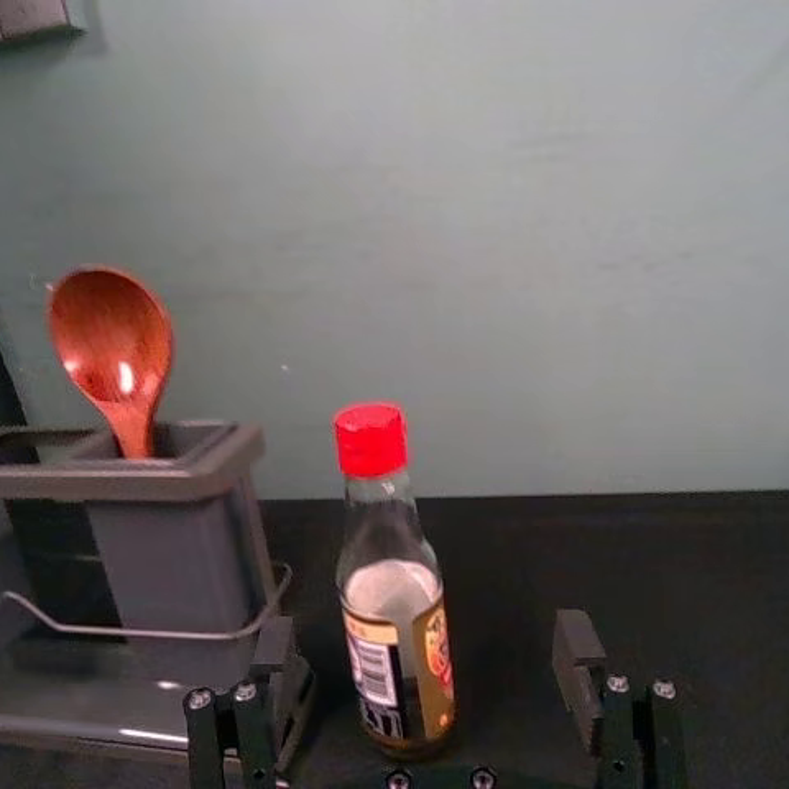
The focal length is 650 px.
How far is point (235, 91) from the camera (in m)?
0.760
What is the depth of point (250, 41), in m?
0.738
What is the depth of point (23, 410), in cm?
97.2
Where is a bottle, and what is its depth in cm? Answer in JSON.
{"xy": [396, 610], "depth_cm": 27.4}
